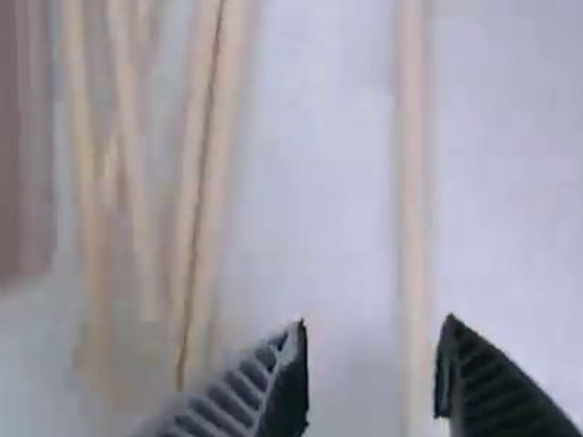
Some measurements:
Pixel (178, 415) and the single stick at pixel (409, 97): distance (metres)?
About 0.102 meters, straight-line.

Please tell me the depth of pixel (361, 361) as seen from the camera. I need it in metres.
0.189 meters or so.

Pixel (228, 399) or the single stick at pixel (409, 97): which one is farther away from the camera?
I'd go with the single stick at pixel (409, 97).

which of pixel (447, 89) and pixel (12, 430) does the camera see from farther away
Pixel (12, 430) is farther.

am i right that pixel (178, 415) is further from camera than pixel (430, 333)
no

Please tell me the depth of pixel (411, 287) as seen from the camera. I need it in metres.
0.181 meters, roughly.

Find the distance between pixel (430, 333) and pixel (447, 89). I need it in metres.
0.067 meters

